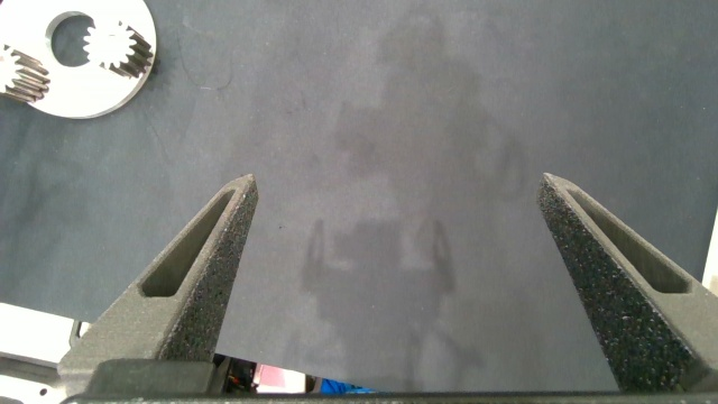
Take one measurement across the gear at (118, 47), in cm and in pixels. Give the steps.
Physical size ≈ 4.0 cm
Edges: (109, 70), (128, 26)
Apparent size = sqrt((128 - 109)^2 + (70 - 26)^2) = 48 px
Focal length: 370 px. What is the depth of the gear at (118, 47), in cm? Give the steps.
Distance from the camera = focal length * physical size / apparent size = 370 * 4.0 / 48 = 30.8 cm
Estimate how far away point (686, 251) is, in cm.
32.4
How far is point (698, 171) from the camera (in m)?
0.327
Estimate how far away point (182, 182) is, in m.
0.327
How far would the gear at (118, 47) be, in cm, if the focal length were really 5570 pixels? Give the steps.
Distance from the camera = focal length * physical size / apparent size = 5570 * 4.0 / 48 = 464.2 cm
